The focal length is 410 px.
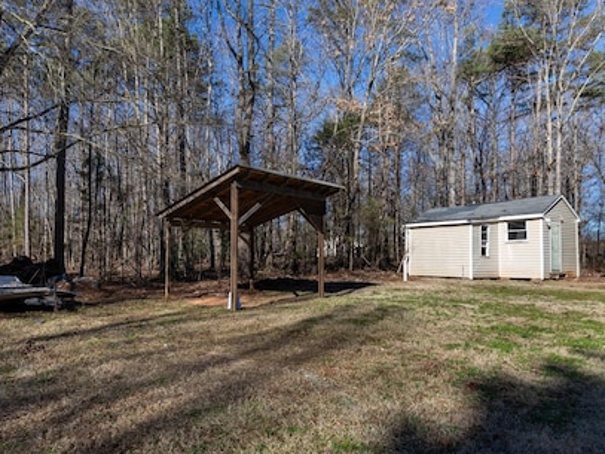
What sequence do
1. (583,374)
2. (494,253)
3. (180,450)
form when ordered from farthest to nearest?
(494,253)
(583,374)
(180,450)

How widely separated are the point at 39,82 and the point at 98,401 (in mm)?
8322

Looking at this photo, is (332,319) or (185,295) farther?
(185,295)

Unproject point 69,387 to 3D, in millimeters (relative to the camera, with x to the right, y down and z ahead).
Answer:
(-2071, 1424, 3370)

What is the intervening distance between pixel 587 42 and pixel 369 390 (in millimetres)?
20531

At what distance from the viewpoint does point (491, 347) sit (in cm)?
516

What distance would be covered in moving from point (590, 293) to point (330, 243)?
10.4 metres

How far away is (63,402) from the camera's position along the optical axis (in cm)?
303

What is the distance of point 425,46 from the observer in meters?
20.0

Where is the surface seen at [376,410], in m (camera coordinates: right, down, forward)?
(0.57, 1.42, 3.09)

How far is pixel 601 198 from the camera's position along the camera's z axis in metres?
26.7

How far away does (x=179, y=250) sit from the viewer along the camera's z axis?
14.5 metres

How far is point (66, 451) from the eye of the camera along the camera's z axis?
228 centimetres

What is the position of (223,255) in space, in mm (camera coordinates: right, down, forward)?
(-3278, 1201, 16390)

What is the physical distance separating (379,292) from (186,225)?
17.9 feet

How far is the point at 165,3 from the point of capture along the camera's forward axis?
45.3 feet

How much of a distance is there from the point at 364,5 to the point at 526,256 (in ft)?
37.7

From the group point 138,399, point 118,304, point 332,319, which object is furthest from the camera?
point 118,304

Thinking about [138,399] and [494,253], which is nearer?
[138,399]

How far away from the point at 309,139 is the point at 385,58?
5447mm

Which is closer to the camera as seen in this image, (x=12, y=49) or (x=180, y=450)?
(x=180, y=450)

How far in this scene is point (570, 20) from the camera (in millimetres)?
18367

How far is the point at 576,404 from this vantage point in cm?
338
